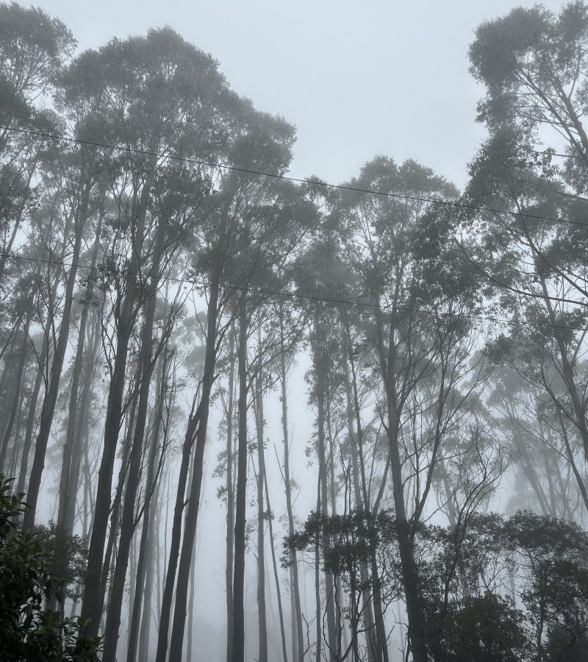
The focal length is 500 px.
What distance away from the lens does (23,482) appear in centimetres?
1226

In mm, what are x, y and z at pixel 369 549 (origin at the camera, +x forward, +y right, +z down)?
(7672, 1147, 3317)

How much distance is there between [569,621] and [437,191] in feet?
33.4

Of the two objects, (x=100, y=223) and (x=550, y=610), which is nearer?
(x=550, y=610)

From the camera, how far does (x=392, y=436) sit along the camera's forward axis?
9.17m

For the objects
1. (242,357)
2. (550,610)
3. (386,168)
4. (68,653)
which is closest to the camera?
(68,653)

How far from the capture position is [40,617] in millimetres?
2467

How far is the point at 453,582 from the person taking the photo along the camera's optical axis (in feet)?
26.8

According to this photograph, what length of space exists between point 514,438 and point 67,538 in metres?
17.6

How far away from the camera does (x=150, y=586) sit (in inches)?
712

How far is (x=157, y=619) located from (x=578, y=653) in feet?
75.6

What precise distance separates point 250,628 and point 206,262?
110ft

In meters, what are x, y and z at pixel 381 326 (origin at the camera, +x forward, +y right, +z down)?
(11.35, 1.96, -0.11)

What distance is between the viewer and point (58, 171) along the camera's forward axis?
13.9 m

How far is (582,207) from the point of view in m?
12.0

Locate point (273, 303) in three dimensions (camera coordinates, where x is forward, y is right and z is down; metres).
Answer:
(13.04, -0.54, -0.71)

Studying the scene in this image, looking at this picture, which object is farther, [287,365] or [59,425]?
[59,425]

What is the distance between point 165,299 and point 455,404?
38.3ft

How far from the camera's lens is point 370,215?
13.7 m

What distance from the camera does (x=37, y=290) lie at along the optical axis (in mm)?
13516

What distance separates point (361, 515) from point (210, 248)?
24.2ft

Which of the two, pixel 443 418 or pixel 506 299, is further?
pixel 443 418

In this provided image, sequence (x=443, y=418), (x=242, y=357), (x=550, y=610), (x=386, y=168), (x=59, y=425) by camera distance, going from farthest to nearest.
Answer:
(x=59, y=425)
(x=443, y=418)
(x=386, y=168)
(x=242, y=357)
(x=550, y=610)
